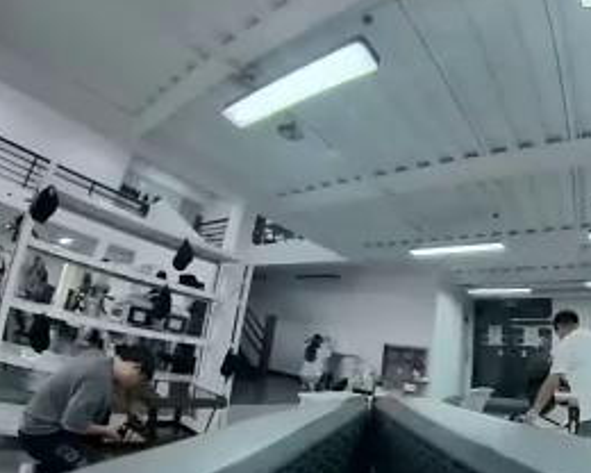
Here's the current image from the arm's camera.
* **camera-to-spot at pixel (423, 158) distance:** 3.0 m
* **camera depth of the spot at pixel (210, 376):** 3.4 m
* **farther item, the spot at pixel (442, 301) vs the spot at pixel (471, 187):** the spot at pixel (442, 301)
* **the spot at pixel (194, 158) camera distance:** 3.8 m
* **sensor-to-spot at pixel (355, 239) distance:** 5.4 m
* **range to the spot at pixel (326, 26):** 1.9 m
